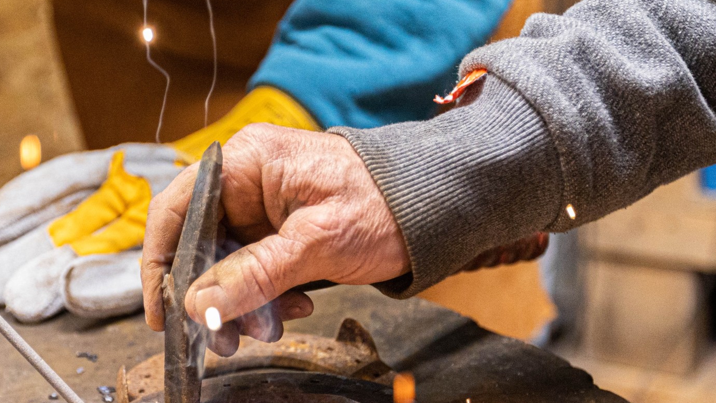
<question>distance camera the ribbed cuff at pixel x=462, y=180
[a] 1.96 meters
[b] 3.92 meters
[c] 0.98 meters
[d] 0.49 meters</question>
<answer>d</answer>
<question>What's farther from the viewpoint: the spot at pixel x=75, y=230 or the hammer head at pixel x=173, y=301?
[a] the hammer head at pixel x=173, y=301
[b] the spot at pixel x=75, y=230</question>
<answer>b</answer>
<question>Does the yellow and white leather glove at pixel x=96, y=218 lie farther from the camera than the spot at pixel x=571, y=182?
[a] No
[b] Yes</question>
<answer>b</answer>
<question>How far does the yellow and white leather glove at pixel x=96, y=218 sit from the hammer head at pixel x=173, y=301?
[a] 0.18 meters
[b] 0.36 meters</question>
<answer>a</answer>
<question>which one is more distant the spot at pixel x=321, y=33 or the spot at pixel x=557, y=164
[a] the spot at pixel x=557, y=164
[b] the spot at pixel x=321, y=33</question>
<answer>b</answer>
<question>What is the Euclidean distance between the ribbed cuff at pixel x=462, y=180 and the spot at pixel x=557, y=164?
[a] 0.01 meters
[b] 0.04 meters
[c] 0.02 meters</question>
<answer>b</answer>
